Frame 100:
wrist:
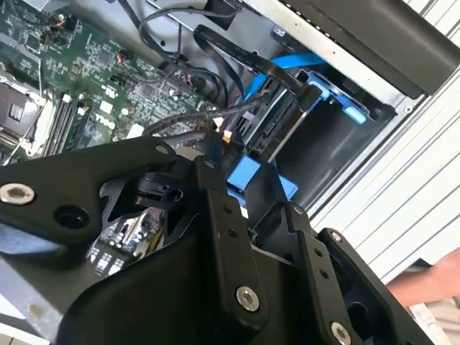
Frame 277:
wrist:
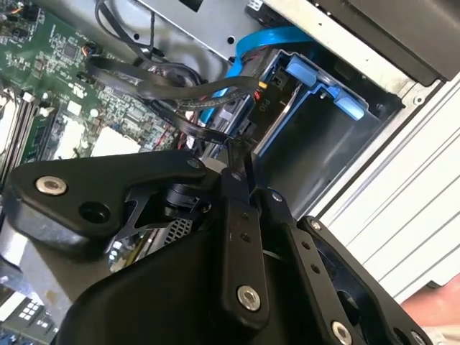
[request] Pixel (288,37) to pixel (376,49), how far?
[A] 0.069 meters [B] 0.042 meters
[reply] [B]
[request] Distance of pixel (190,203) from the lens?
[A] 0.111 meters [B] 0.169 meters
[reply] [A]
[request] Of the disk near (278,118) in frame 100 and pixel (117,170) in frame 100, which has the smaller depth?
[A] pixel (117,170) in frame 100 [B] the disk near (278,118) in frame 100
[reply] [A]
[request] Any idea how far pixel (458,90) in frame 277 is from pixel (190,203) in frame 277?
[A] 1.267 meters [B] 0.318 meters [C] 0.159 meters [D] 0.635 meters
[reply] [B]
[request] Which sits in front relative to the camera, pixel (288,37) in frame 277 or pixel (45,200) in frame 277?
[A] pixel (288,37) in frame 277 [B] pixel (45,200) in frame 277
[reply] [B]
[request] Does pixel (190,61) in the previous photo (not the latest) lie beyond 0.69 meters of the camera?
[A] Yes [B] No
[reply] [B]
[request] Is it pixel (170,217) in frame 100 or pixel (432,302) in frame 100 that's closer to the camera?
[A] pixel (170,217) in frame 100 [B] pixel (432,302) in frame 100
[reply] [A]
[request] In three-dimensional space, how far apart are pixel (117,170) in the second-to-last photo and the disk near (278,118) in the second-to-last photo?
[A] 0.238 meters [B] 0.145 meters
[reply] [B]
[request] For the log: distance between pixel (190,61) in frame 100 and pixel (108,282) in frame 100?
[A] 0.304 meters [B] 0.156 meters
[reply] [A]
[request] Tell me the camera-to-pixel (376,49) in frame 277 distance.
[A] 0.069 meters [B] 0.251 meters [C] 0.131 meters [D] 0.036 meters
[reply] [C]
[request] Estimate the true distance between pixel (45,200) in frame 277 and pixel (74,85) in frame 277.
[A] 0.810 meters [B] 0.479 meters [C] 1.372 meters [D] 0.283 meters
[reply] [D]
